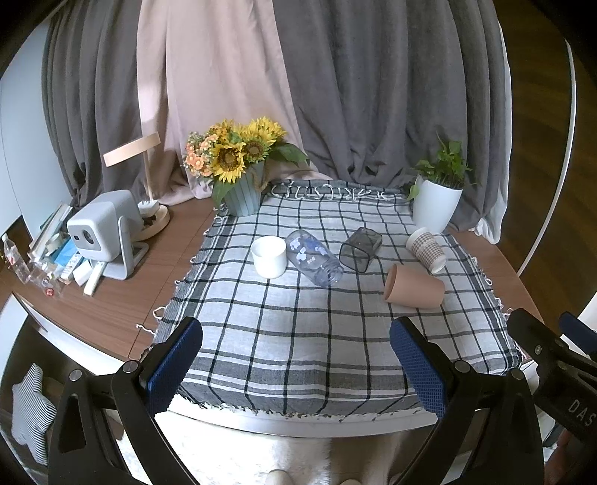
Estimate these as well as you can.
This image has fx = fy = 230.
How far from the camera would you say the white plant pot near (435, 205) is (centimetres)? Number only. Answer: 52.5
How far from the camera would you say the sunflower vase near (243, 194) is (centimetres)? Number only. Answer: 60.0
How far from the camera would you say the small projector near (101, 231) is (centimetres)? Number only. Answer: 35.3
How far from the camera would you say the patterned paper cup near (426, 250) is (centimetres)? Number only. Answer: 45.4
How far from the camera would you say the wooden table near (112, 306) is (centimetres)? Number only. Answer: 39.0
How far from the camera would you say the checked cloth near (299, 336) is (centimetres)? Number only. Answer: 36.0
